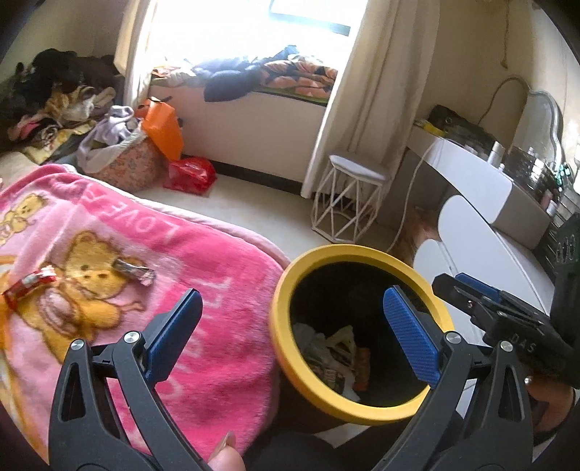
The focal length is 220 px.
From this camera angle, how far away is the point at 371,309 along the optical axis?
0.382 meters

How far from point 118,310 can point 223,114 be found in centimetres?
144.8

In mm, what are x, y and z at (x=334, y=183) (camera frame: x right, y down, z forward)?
(222, -232, 1076)

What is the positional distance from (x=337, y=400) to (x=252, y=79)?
146.4cm

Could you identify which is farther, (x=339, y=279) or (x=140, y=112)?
(x=140, y=112)

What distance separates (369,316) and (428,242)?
1.711 feet

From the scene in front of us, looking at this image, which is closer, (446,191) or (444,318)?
(444,318)

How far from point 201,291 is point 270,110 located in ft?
4.283

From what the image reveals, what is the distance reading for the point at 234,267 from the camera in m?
0.294

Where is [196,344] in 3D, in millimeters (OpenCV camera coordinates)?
(-97, 118, 196)

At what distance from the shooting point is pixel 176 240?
301mm

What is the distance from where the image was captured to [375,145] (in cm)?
118.8

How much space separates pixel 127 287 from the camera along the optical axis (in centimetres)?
21.9

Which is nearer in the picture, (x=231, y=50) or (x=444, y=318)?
(x=444, y=318)

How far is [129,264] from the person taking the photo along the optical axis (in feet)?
0.821

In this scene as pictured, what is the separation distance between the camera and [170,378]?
0.155 m

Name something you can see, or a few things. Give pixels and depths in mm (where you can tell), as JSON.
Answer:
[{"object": "yellow-rimmed black bin", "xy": [319, 259], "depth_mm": 318}, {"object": "white wire stool", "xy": [349, 199]}, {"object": "silver wrapper", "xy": [134, 270], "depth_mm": 232}, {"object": "red wrapper", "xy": [30, 284]}, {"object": "red bag", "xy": [190, 174], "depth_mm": 1293}, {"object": "orange bag", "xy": [163, 129], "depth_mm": 1131}]

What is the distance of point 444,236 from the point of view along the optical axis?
63.5 centimetres
